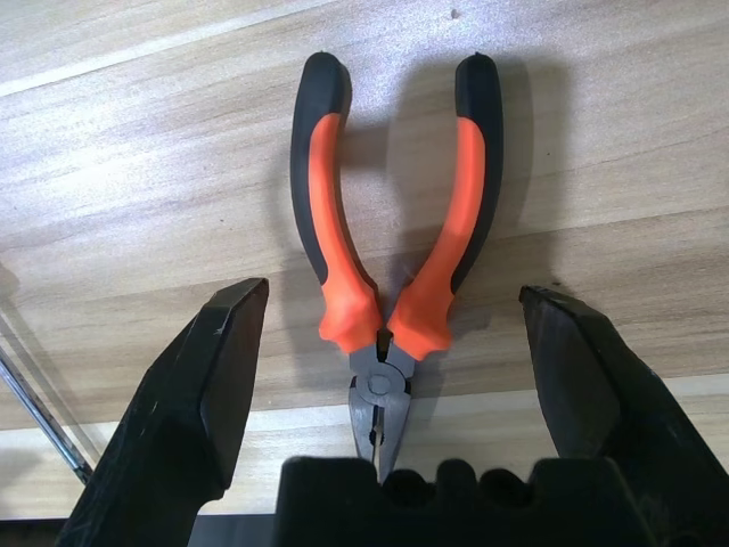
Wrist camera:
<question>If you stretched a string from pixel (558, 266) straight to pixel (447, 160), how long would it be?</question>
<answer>51 millimetres</answer>
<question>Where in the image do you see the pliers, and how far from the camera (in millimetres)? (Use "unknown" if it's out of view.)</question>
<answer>(428, 302), 131 millimetres</answer>
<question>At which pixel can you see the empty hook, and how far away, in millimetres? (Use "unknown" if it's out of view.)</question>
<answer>unknown</answer>
